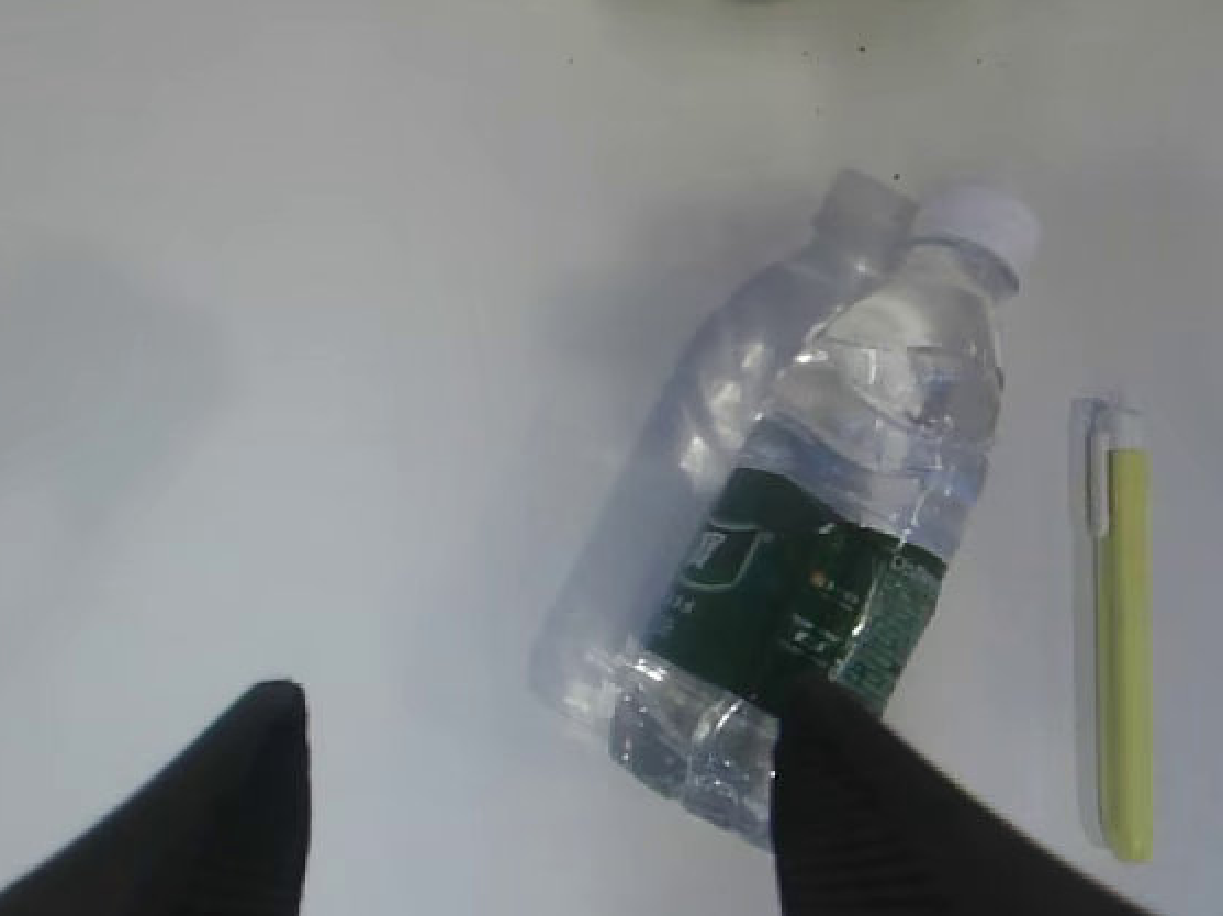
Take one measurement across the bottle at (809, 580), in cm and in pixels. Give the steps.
True size ≈ 17.6 cm
Edges: (692, 810), (1007, 198)
Apparent size = √((1007 − 692)² + (810 − 198)²) = 688 px
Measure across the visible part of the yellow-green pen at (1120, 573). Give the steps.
True size ≈ 12.9 cm
Edges: (1118, 407), (1124, 859)
Apparent size = √((1124 − 1118)² + (859 − 407)²) = 452 px
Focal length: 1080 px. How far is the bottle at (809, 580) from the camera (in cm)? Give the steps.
Distance from the camera = focal length × true size ÷ apparent size = 1080 × 17.6 ÷ 688 = 27.6 cm
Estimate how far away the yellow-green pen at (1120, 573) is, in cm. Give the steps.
Distance from the camera = focal length × true size ÷ apparent size = 1080 × 12.9 ÷ 452 = 30.8 cm
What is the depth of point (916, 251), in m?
0.29
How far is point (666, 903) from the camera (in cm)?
30.5
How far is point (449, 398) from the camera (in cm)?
31.2
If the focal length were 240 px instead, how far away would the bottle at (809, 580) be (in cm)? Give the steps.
Distance from the camera = focal length × true size ÷ apparent size = 240 × 17.6 ÷ 688 = 6.1 cm
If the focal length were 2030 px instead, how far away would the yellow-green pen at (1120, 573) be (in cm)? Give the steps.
Distance from the camera = focal length × true size ÷ apparent size = 2030 × 12.9 ÷ 452 = 57.9 cm
